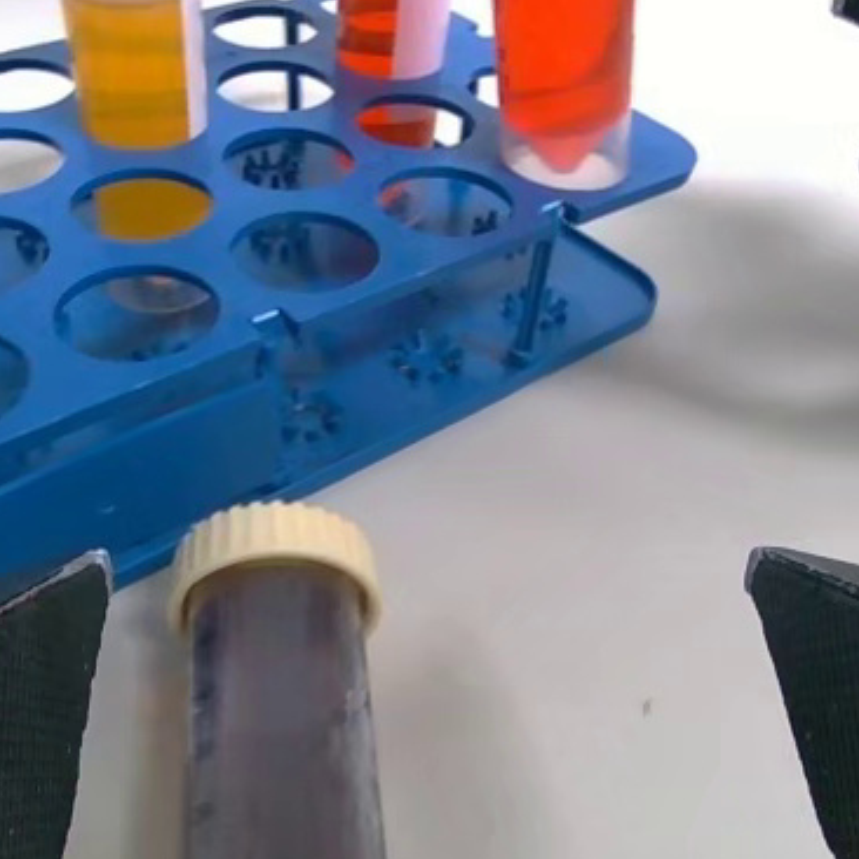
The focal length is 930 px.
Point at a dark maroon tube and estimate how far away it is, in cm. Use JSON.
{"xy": [280, 803], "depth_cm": 12.0}
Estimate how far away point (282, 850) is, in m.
0.116
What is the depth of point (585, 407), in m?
0.215
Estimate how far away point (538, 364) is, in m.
0.218
